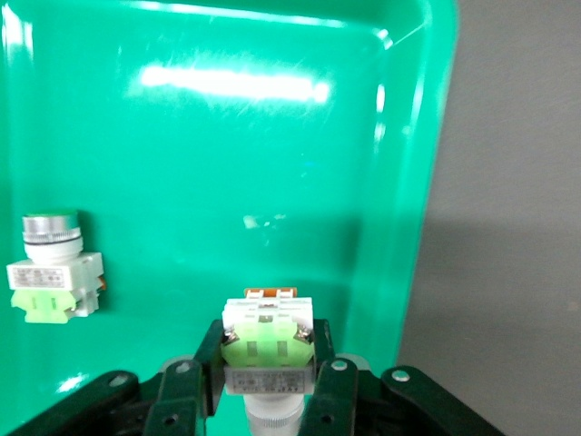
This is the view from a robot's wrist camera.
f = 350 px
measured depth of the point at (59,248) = 20.0 cm
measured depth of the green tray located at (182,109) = 20.2 cm
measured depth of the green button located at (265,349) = 14.1 cm
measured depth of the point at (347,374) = 11.2 cm
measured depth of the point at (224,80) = 19.7 cm
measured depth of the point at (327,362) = 11.9 cm
